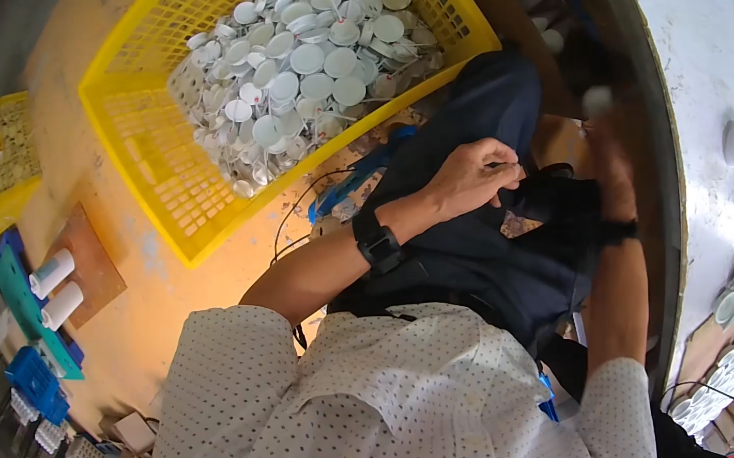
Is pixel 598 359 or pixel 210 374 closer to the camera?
pixel 210 374

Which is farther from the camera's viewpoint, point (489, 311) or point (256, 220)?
point (256, 220)

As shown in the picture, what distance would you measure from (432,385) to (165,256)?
1.29 meters

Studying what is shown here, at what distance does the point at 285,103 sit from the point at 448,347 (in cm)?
61.0

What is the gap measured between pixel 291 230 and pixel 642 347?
99.8 cm

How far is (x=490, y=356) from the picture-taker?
0.839 feet

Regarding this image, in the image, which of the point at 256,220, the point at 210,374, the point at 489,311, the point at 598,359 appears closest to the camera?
the point at 210,374

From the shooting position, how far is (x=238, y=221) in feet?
2.07

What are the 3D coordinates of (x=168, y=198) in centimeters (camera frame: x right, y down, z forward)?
(-49.5, -8.0, 67.5)

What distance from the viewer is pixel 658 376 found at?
409 millimetres

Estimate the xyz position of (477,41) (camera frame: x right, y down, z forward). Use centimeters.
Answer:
(19.9, -36.9, 50.8)

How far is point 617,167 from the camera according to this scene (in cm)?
32.8

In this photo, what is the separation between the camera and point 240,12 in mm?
698

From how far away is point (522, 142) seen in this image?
37.8 cm

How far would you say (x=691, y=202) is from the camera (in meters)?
0.23

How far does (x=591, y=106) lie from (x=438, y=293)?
367 mm

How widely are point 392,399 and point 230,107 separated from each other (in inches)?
29.33

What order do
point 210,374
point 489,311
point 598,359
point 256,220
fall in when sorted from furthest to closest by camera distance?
1. point 256,220
2. point 489,311
3. point 598,359
4. point 210,374

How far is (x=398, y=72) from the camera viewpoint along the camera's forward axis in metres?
0.70

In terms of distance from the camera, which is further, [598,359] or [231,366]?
[598,359]

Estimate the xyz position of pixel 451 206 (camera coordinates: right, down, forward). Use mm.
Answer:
(83, -23, 304)

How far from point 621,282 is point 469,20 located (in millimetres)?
509

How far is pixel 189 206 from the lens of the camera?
729 mm
